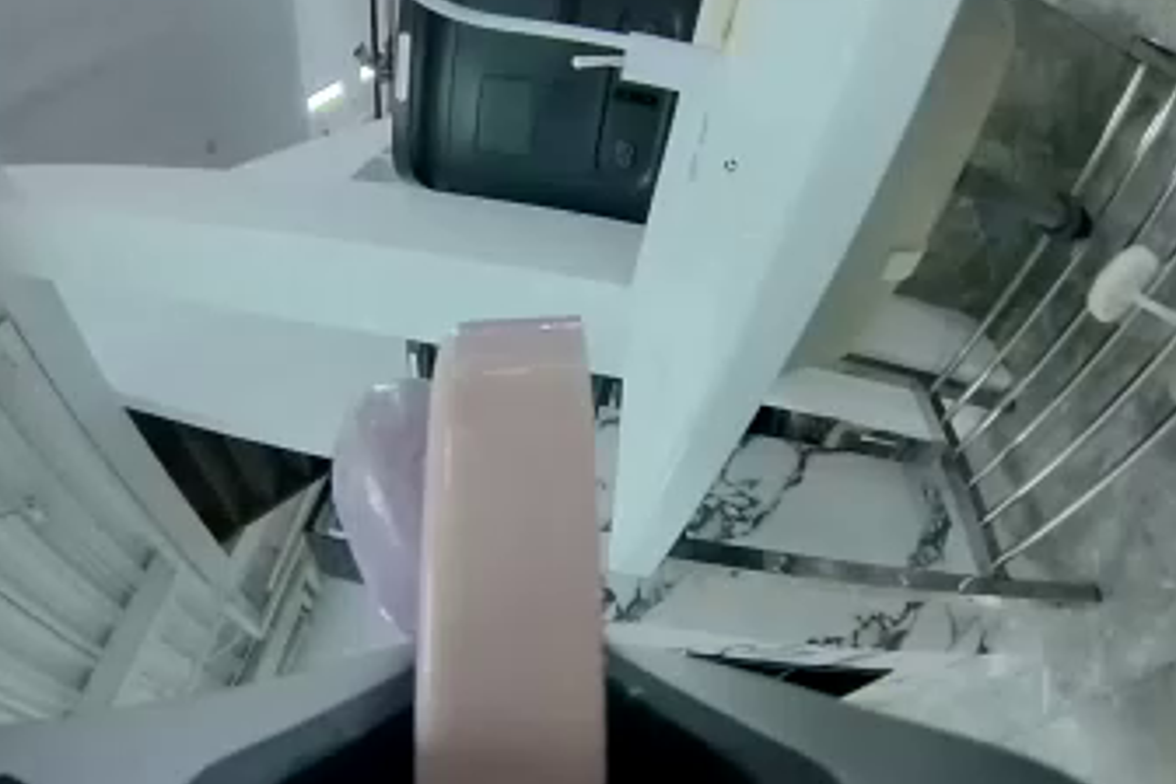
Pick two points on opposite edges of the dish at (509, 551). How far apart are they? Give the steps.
True size ~ 2.9 cm
Edges: (418, 628), (600, 628)
Size in pixels = 600 - 418 = 182 px
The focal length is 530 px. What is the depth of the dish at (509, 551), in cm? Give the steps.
Distance from the camera = focal length * true size / size in pixels = 530 * 2.9 / 182 = 8.4 cm
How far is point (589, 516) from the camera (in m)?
0.086
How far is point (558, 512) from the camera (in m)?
0.087
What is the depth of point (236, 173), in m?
1.079
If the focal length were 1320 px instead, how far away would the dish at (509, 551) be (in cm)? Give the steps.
Distance from the camera = focal length * true size / size in pixels = 1320 * 2.9 / 182 = 21.0 cm
